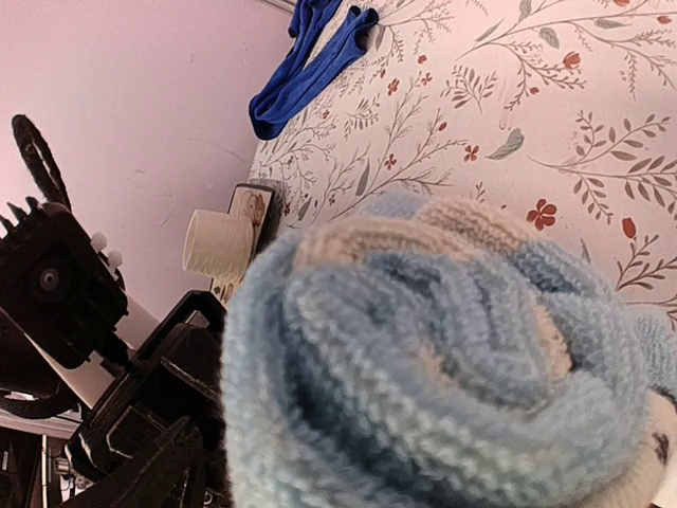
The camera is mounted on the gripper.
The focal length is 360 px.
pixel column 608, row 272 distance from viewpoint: 129 mm
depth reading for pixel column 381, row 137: 303 mm
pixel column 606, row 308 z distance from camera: 117 mm
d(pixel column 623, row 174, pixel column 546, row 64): 86 mm
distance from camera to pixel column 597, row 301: 121 mm
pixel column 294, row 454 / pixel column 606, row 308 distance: 128 mm
